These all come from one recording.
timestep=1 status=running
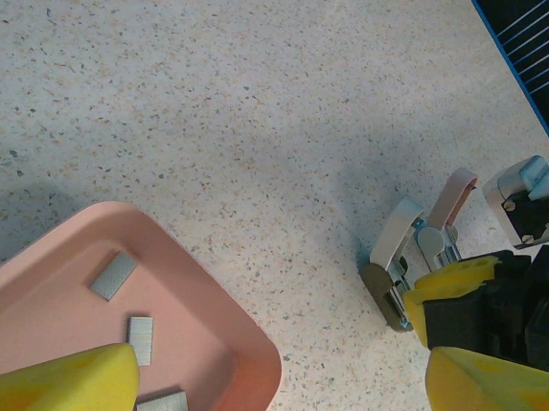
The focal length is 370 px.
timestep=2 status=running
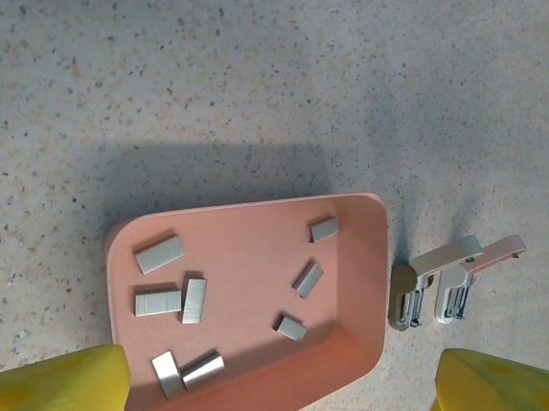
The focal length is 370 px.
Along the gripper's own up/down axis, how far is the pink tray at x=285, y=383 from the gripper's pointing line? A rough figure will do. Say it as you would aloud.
Down by one hundred thirty-five millimetres.

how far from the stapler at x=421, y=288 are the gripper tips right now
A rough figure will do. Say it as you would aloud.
Two hundred seventy-two millimetres.

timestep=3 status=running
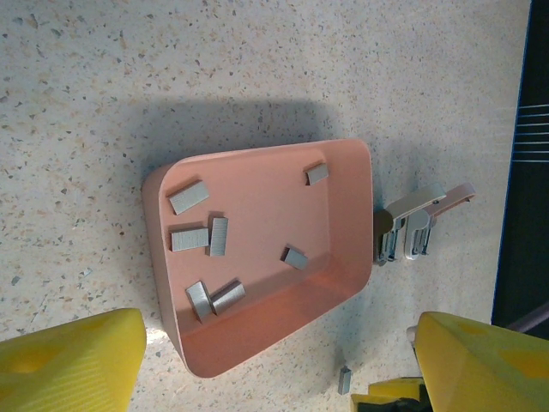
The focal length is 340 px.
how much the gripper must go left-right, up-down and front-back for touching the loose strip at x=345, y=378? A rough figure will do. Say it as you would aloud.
Right by seventy-one millimetres, down by two hundred fifty-four millimetres, forward by one hundred sixty-six millimetres.

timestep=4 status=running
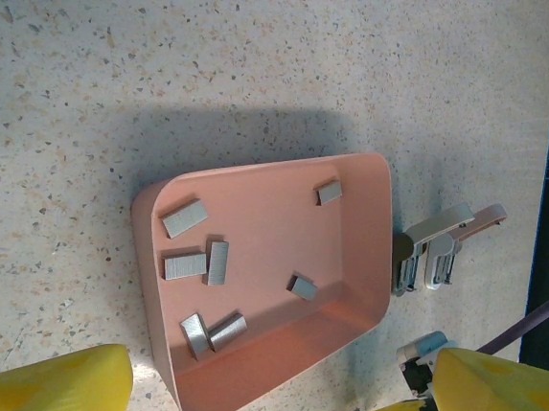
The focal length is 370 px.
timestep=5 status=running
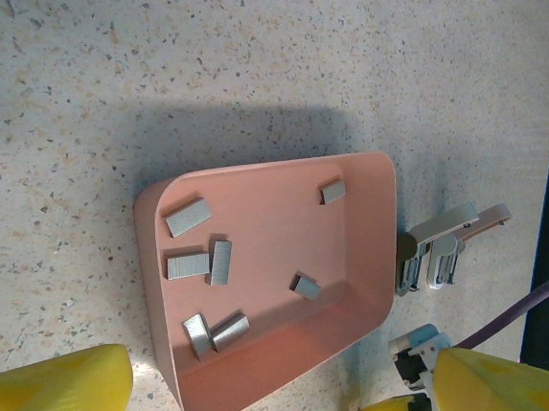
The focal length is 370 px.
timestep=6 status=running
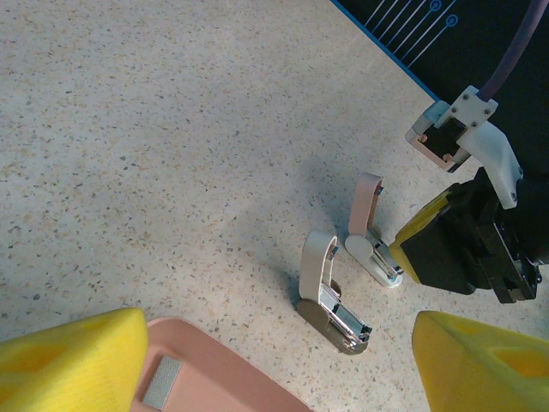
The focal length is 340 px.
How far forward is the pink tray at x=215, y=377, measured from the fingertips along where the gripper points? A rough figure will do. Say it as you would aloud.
Sixty-two millimetres.

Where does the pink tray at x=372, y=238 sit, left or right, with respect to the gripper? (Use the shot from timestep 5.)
Right.

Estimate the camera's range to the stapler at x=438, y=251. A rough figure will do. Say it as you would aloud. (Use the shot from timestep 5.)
Four hundred three millimetres.

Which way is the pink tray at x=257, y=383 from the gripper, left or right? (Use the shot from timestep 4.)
Left.

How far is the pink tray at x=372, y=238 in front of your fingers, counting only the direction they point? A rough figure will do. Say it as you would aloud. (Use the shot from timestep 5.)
One hundred eighty-seven millimetres.

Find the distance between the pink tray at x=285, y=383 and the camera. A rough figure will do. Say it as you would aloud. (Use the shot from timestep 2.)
Two hundred fifty-two millimetres.

